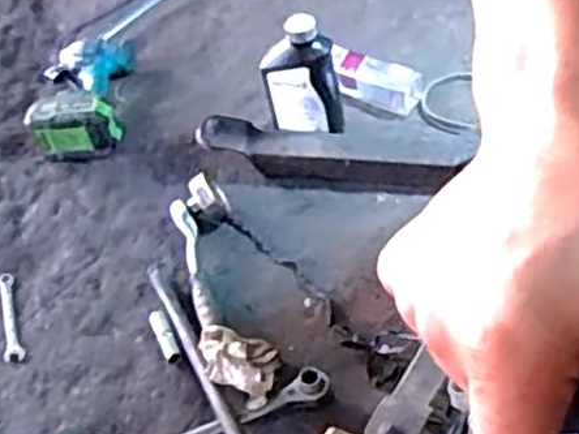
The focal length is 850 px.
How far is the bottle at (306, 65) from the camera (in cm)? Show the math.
Edge pixels: (292, 14), (310, 132)
Physical size: about 17.4 cm
Size in pixels = sqrt((310 - 292)^2 + (132 - 14)^2) = 119 px
Distance from the camera = focal length * physical size / size in pixels = 850 * 17.4 / 119 = 124.3 cm
